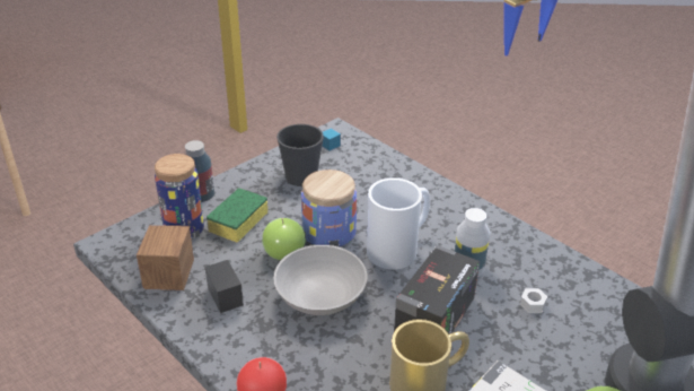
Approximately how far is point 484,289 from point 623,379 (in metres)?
0.24

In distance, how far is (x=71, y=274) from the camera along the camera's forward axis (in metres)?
2.44

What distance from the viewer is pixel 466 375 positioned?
3.076ft

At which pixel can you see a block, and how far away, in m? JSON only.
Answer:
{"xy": [165, 258], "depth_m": 1.021}

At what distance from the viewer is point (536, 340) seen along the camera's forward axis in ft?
3.23

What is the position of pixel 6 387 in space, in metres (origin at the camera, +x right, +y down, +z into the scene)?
(-0.952, 0.534, 2.077)

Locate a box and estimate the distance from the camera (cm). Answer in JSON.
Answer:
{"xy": [439, 290], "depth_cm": 95.6}

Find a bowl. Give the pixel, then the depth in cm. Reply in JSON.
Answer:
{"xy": [319, 279], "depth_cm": 107.2}

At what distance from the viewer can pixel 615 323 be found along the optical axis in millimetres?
1010

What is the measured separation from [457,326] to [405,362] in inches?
6.79

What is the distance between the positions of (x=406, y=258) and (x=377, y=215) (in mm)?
92

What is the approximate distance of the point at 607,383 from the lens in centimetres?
91.2

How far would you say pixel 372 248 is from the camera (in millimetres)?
1090

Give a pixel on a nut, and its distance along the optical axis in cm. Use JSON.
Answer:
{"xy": [534, 296], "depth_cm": 104.1}

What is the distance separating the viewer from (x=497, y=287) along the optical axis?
3.497 ft

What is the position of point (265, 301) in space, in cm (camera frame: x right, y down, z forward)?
(-11.5, 15.1, 104.2)

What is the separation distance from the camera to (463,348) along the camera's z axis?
92.2cm
